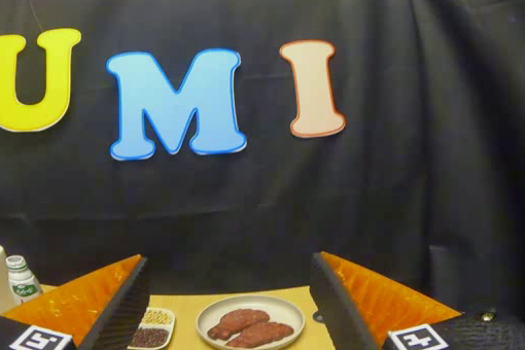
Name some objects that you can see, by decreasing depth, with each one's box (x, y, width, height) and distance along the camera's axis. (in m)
- colorful letter cutout: [279, 40, 67, 98]; 0.880 m
- colorful letter cutout: [106, 48, 141, 113]; 0.838 m
- reddish-brown meat piece: [208, 309, 62, 31]; 0.530 m
- reddish-brown meat piece: [226, 321, 68, 27]; 0.482 m
- white bottle: [6, 255, 35, 50]; 0.421 m

